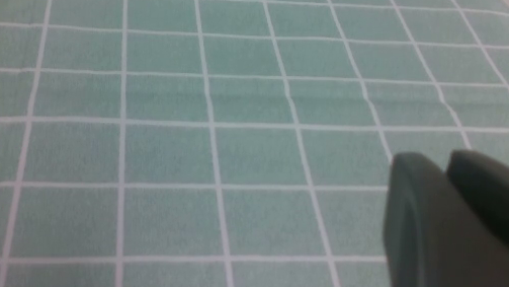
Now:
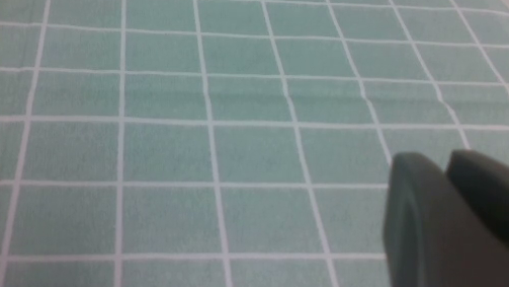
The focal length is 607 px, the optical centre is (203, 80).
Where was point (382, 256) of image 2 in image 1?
[383, 258]
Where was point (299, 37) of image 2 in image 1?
[300, 38]
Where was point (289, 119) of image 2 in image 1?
[291, 120]
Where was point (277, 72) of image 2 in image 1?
[279, 73]
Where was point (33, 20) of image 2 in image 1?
[35, 21]
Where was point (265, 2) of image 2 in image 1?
[267, 3]
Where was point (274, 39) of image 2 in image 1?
[276, 39]
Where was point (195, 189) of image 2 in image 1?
[197, 191]
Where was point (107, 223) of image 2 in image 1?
[109, 225]
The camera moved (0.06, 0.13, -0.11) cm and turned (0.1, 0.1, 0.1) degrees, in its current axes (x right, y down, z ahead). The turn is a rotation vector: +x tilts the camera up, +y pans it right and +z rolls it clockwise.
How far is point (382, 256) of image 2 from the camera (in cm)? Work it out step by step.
Match in image 1: (383, 258)
Lens distortion: small
Without the rotation = (383, 258) rotated by (-0.1, -0.1, -0.1) degrees = (382, 259)
Parallax in y = 259 - 256 = 3 px, too small to triangulate
Depth ≈ 33.5 cm
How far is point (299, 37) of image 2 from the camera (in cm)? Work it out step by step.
Match in image 1: (300, 38)
Lens distortion: small
Without the rotation = (300, 38) rotated by (-0.1, -0.1, -0.1) degrees = (299, 39)
Parallax in y = 39 - 37 = 2 px, too small to triangulate
Depth ≈ 47.4 cm
